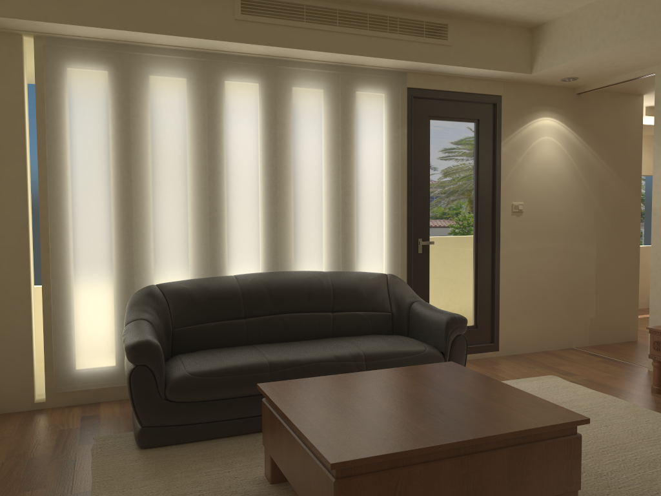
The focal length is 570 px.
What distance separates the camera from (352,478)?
2.06 m

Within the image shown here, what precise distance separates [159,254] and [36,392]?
4.34 ft

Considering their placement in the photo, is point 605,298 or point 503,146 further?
point 605,298

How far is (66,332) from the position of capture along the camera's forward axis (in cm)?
406

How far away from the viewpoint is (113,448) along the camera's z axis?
10.9 ft

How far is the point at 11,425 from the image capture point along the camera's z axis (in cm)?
372

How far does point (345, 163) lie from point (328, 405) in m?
2.59

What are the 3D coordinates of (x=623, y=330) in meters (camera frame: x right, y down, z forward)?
(3.11, 0.87, 6.07)

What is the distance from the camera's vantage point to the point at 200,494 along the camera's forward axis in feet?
9.10

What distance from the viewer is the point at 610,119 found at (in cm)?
586

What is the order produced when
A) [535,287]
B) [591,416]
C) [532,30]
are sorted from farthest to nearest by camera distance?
[535,287] → [532,30] → [591,416]

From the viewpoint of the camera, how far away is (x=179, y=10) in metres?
3.97

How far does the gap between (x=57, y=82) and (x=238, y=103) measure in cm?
127

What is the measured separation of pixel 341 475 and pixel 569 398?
2.75 m

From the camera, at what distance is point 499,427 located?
2342 mm

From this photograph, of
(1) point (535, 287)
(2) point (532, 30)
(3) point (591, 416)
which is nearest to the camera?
(3) point (591, 416)

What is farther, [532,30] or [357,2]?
[532,30]

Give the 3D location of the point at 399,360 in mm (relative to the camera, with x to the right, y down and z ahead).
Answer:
(470, 758, 3876)

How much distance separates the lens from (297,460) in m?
2.43

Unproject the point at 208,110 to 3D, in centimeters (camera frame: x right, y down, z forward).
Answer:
(-92, -105, 435)

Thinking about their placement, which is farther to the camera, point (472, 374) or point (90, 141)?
point (90, 141)

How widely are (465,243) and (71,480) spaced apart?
3.75 m

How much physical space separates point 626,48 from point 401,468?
3.76 meters
